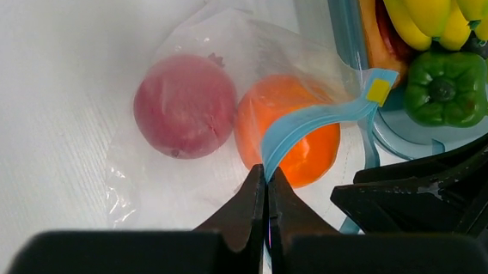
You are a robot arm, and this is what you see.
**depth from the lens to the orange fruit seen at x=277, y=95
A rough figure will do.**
around 24 cm

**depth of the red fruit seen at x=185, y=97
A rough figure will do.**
around 23 cm

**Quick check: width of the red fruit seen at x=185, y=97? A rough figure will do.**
around 7 cm

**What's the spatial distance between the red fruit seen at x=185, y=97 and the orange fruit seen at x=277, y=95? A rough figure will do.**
around 6 cm

